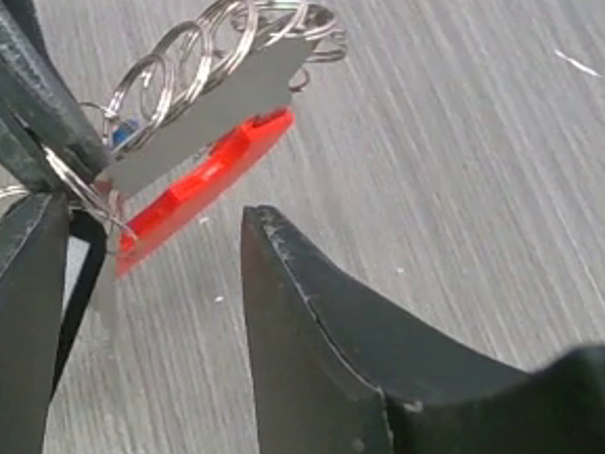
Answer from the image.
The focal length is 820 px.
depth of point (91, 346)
32.0 cm
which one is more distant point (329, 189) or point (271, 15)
Point (329, 189)
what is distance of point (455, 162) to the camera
38.4 cm
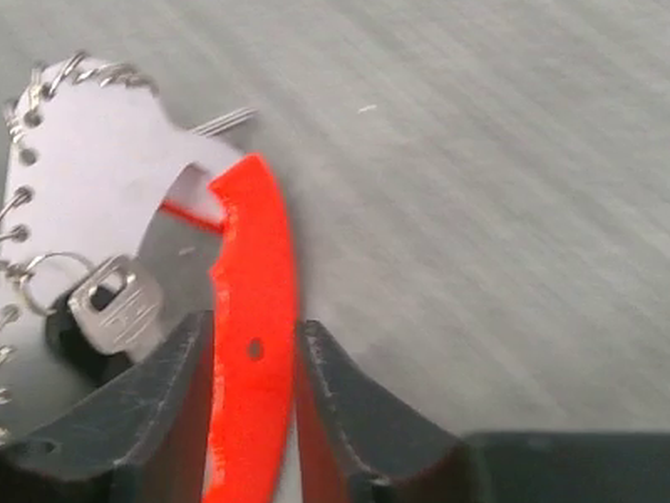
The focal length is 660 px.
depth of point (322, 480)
8.8 cm
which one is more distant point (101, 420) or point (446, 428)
Point (446, 428)
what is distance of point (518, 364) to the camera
18.8 cm
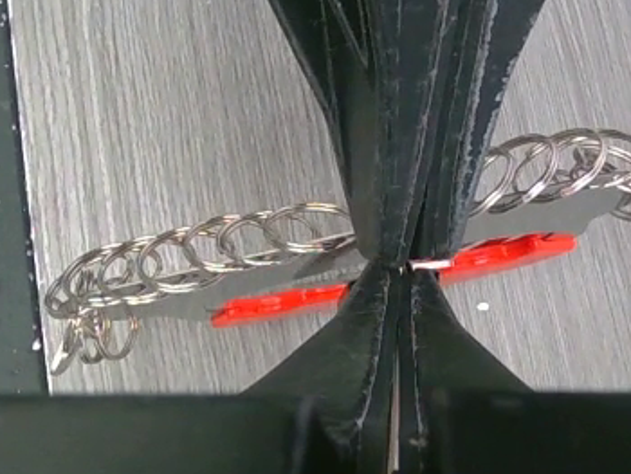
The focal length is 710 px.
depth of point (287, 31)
13.4 cm
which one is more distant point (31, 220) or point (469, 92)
Point (31, 220)
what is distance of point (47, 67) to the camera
30.8 cm
